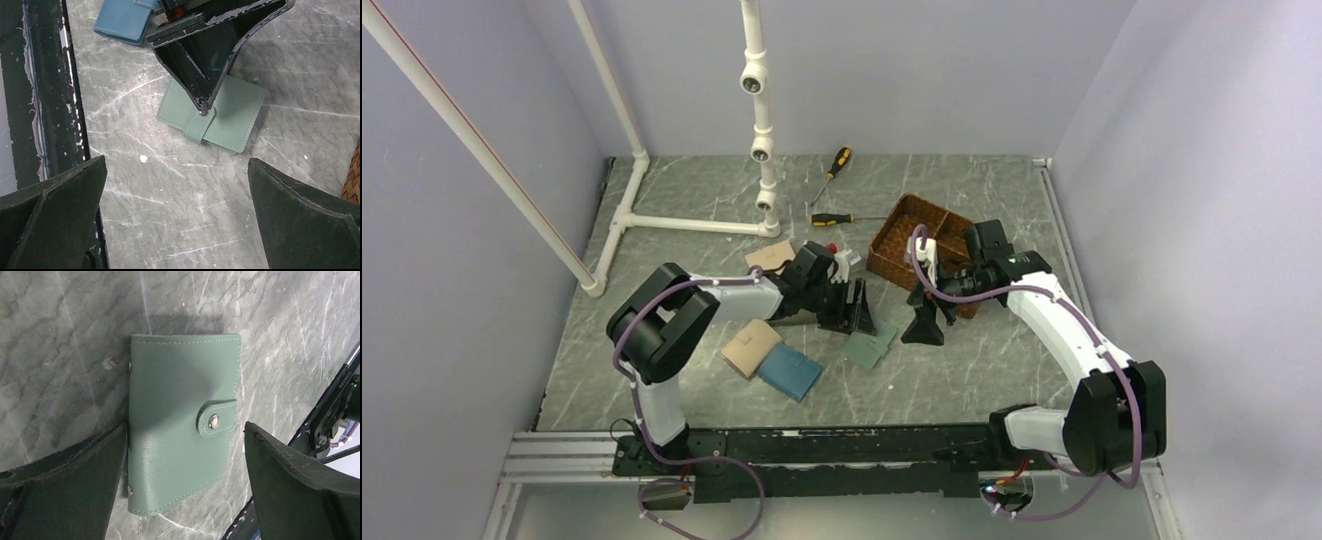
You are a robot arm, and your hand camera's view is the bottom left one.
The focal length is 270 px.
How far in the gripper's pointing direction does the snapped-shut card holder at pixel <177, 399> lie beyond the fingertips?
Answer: For the fingertips to be even with the snapped-shut card holder at pixel <177, 399>, the arm must advance 1.2 centimetres.
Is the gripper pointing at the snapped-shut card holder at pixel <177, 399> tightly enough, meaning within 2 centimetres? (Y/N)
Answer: Y
